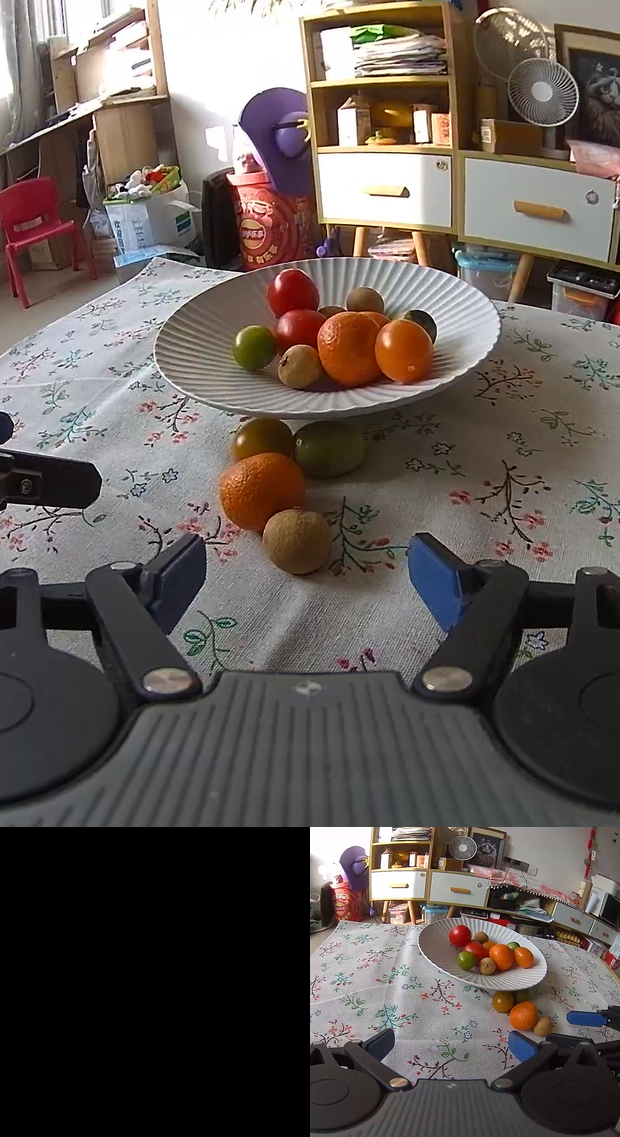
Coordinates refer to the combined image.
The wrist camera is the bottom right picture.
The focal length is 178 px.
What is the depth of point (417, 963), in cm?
27.2
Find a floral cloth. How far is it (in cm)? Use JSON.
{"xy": [362, 982], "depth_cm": 22.9}
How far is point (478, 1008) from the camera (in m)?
0.226
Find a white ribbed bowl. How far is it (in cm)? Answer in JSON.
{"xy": [433, 946], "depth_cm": 26.7}
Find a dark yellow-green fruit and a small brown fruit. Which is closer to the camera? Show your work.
Dark yellow-green fruit: pixel (502, 1001), depth ≈ 21.7 cm
Small brown fruit: pixel (543, 1026), depth ≈ 19.3 cm
Depths: 19.3 < 21.7
Closer: small brown fruit
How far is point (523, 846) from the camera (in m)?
0.963
